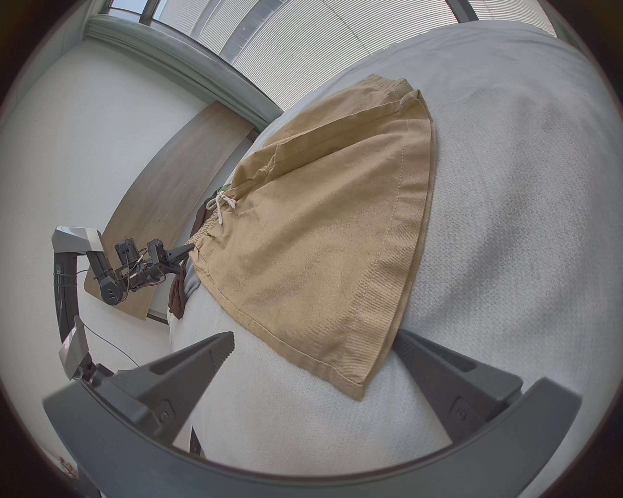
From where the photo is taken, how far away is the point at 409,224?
0.298 ft

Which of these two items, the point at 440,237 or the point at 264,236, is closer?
the point at 440,237

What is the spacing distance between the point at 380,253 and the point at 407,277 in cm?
2.1

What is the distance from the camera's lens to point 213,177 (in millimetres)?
925

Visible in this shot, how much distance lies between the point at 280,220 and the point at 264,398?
0.547 feet

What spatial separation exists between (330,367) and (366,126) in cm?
20.2

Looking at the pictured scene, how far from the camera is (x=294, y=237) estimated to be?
159 mm

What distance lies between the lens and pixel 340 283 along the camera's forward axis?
0.352 ft

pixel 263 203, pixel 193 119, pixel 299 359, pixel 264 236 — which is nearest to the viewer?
pixel 299 359

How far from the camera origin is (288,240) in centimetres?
16.3

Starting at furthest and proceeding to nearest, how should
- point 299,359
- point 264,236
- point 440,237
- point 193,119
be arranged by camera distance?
point 193,119 → point 264,236 → point 299,359 → point 440,237

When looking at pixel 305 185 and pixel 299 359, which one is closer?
pixel 299 359

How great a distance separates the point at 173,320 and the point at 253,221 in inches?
22.71

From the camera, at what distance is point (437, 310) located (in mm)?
63

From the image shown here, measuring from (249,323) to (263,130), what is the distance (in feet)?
4.45

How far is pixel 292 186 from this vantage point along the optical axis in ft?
0.65

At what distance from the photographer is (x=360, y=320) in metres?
0.09

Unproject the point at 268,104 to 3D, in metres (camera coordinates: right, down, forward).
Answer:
(-0.302, -1.036, 0.960)

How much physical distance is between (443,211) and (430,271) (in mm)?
36

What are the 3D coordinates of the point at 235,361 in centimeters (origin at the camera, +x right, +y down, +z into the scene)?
(-7.9, 11.7, 14.7)

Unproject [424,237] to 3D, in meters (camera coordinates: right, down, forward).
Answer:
(0.062, -0.007, 0.081)

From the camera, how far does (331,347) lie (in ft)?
0.29

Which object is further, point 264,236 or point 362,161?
point 264,236
